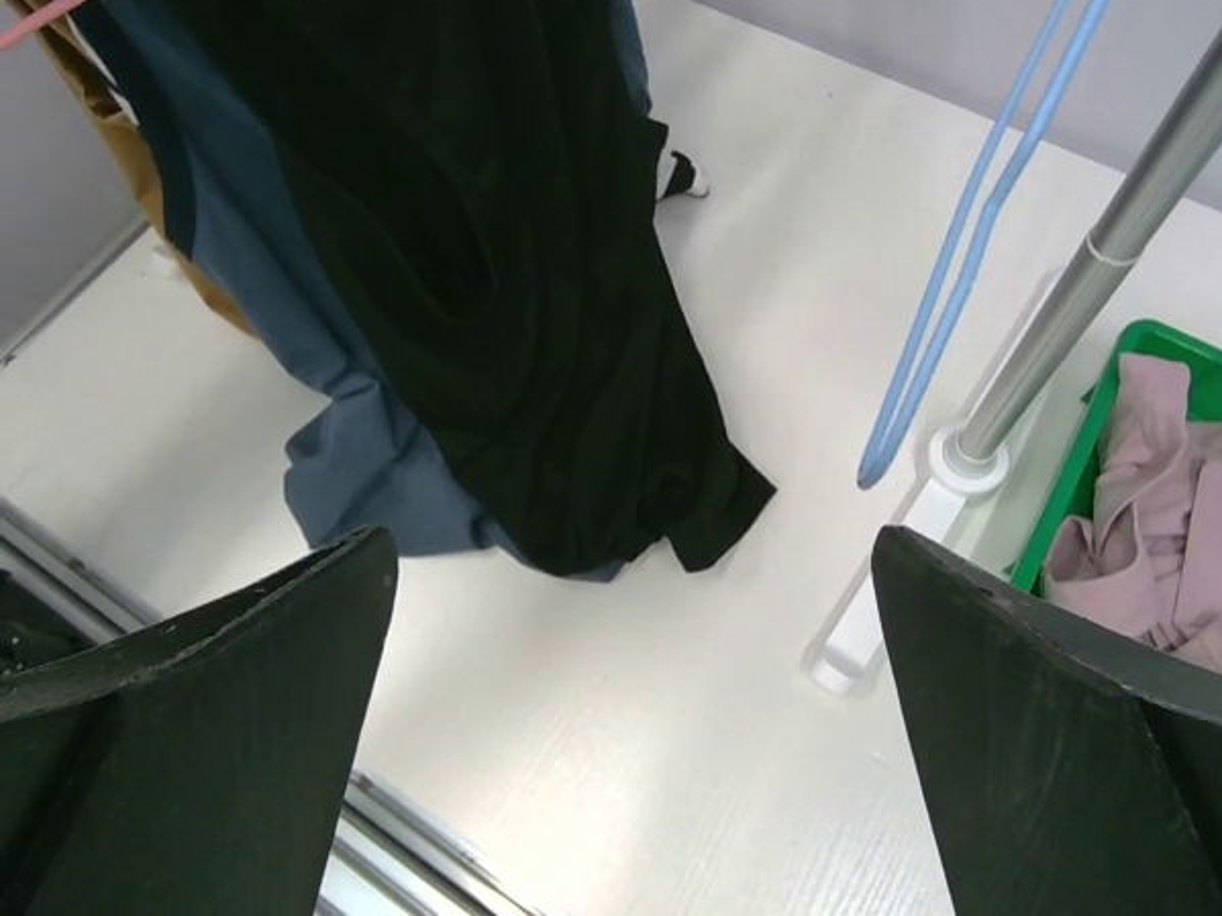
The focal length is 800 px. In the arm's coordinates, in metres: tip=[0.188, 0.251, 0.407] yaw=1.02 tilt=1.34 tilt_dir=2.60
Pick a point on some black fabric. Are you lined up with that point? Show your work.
Black fabric: pixel (433, 80)
Going straight down, the gripper lands at: (661, 749)
Gap right in the image ~ -0.111 m
Gap up in the image ~ 0.295 m
Image right, in the arm's axes = (cos(yaw), sin(yaw)) = (cos(1.02), sin(1.02)) = (0.523, 0.852)
Image up, in the arm's axes = (-sin(yaw), cos(yaw)) = (-0.852, 0.523)
Move = gap right * image right + gap up * image up = -0.111 * (0.523, 0.852) + 0.295 * (-0.852, 0.523) = (-0.309, 0.060) m
Target = tip + move = (0.188, 0.251) + (-0.309, 0.060) = (-0.121, 0.311) m
Distance to move = sqrt((-0.309)**2 + 0.060**2) = 0.315 m
Lined up (within 0.02 m)? 0.315 >= 0.02, so no
